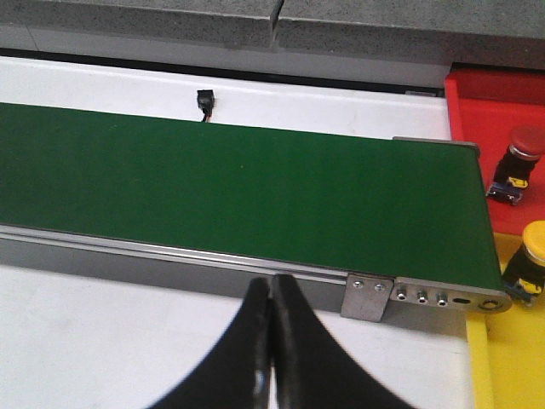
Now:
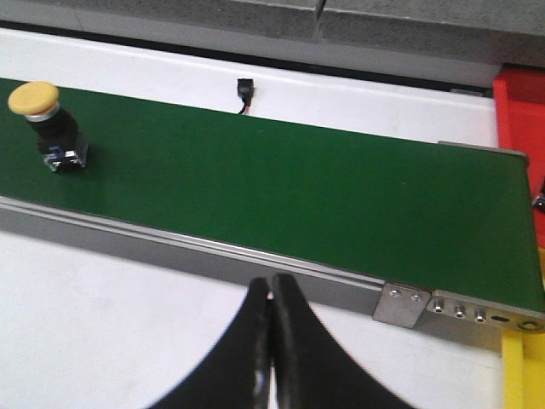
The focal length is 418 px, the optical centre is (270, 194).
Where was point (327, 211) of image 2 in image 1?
[290, 210]
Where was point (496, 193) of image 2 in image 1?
[451, 183]
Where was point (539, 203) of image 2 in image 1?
[493, 192]
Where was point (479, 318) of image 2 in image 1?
[441, 301]
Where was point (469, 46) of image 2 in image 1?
[418, 48]
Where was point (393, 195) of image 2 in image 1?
[353, 191]
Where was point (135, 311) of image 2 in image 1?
[100, 327]
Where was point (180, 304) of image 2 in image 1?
[147, 316]
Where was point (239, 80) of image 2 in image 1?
[199, 91]
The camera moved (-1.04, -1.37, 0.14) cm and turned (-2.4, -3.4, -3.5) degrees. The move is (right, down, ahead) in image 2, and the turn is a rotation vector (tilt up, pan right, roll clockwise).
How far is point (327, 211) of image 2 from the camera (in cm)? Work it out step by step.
Same point in image 1: (290, 210)
Lens distortion: small
Corrected for the turn = (290, 210) rotated by (2.4, 3.4, 3.5) degrees = (314, 194)
Shift in y = 194 - 211 = -17 px
Pixels from centre = 194 - 194 = 0 px
Depth = (focal length * move down - pixels from centre * move ahead) / shift = (418 * (-1.37) - 0 * 0.14) / (-17) = (-572.66 - 0) / (-17) = -572.66 / (-17) = 33.7 cm
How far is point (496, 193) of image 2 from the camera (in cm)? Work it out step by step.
Same point in image 1: (451, 183)
Lens distortion: small
Corrected for the turn = (451, 183) rotated by (2.4, 3.4, 3.5) degrees = (482, 177)
Shift in y = 177 - 193 = -16 px
Pixels from centre = 177 - 194 = -17 px
Depth = (focal length * move down - pixels from centre * move ahead) / shift = (418 * (-1.37) - (-17) * 0.14) / (-16) = (-572.66 - (-2.38)) / (-16) = -570.28 / (-16) = 35.6 cm
